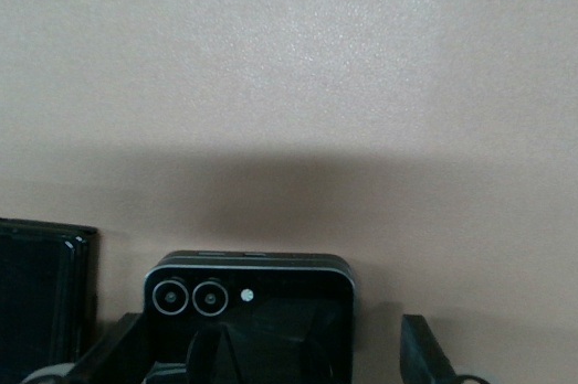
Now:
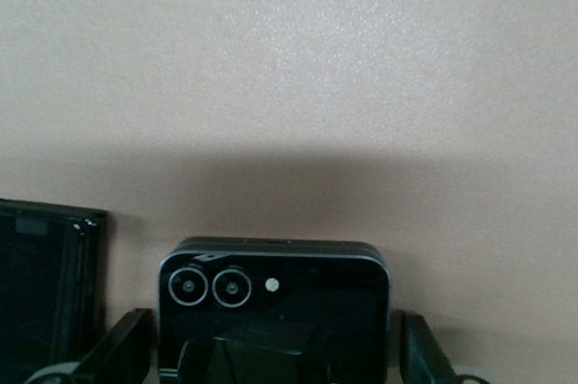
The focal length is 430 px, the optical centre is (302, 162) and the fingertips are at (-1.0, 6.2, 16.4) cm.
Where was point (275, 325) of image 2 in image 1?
[251, 331]
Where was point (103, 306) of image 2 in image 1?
[95, 316]
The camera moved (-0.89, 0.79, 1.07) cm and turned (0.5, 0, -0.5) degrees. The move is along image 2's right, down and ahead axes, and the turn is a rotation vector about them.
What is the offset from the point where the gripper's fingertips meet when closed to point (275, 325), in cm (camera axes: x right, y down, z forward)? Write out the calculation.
Same point in image 1: (251, 331)
Lens distortion: small
Without the rotation = (251, 331) rotated by (-0.5, 0, 0.5) degrees = (249, 335)
Shift in x = 249 − 275 = -26 px
Pixels from centre = 249 − 302 = -53 px
Depth = (focal length × move right − pixels from centre × move ahead) / shift = (430 × (-0.89) − (-53) × 1.07) / (-26) = (-382.7 − (-56.71)) / (-26) = -325.99 / (-26) = 12.5 cm
Right of the camera = (x − centre x) × depth / focal length = (275 − 302) × 12.5 / 430 = -0.8 cm
Down from the camera = (y − centre y) × depth / focal length = (325 − 162) × 12.5 / 430 = 4.7 cm
Offset = (right, down, depth) − fingertips = (-0.8, 4.7, 12.5) − (-1.0, 6.2, 16.4) = (0.2, -1.5, -3.9) cm
Between the fingers? maybe
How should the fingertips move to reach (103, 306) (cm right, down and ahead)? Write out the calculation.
Same point in image 1: (95, 316)
Lens distortion: small
Without the rotation = (95, 316) rotated by (-0.5, 0, 0.5) degrees = (93, 318)
Shift in y = 318 − 306 = 12 px
Pixels from centre = 318 − 162 = 156 px
Depth = (focal length × move down − pixels from centre × move ahead) / shift = (430 × 0.79 − 156 × 1.07) / 12 = (339.7 − 166.92) / 12 = 172.78 / 12 = 14.4 cm
Right of the camera ≈ -6.8 cm
Down from the camera ≈ 4.9 cm
Offset = (right, down, depth) − fingertips = (-6.8, 4.9, 14.4) − (-1.0, 6.2, 16.4) = (-5.8, -1.3, -2.0) cm
Between the fingers? no
